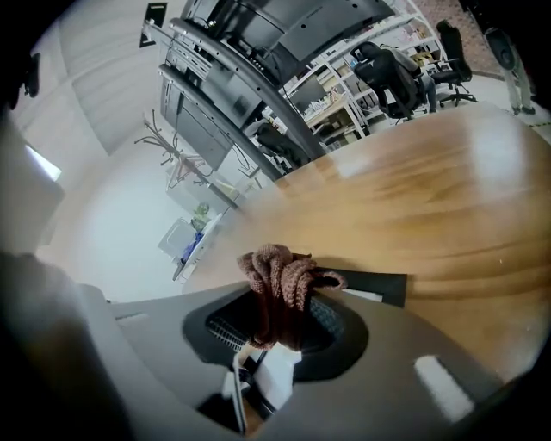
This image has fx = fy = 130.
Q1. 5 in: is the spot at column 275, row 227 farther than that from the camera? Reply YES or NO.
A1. YES

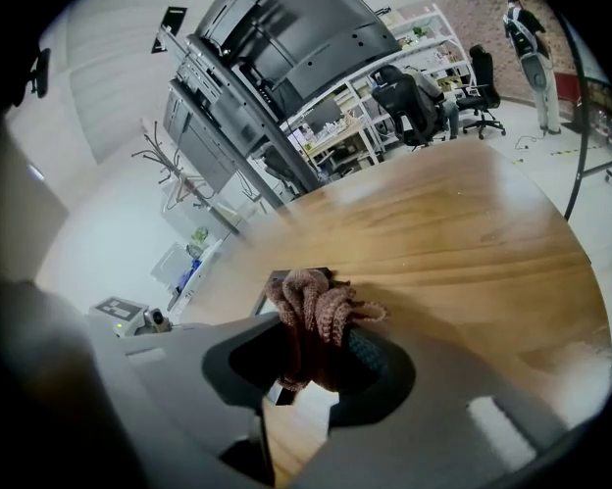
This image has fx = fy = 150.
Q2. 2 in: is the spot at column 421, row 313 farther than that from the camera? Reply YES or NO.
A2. YES

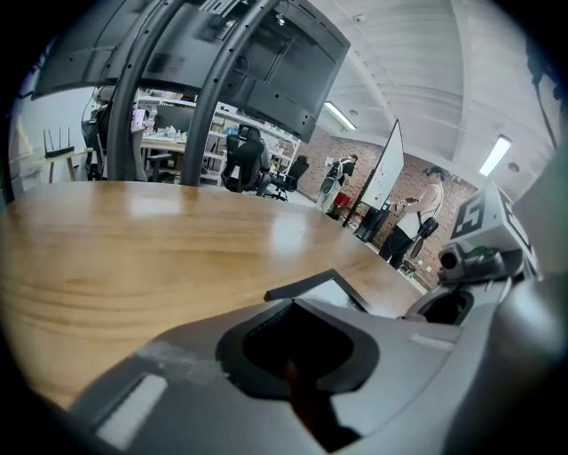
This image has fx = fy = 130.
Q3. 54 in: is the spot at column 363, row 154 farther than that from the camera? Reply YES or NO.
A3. YES

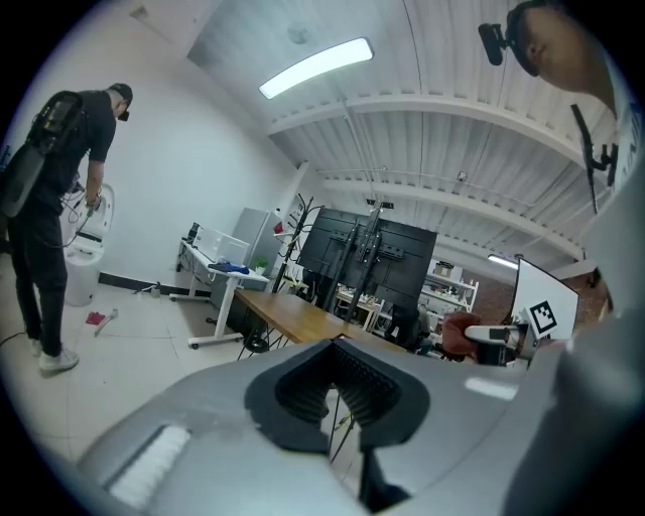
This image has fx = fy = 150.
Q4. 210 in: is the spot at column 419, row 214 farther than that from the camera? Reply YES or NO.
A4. NO

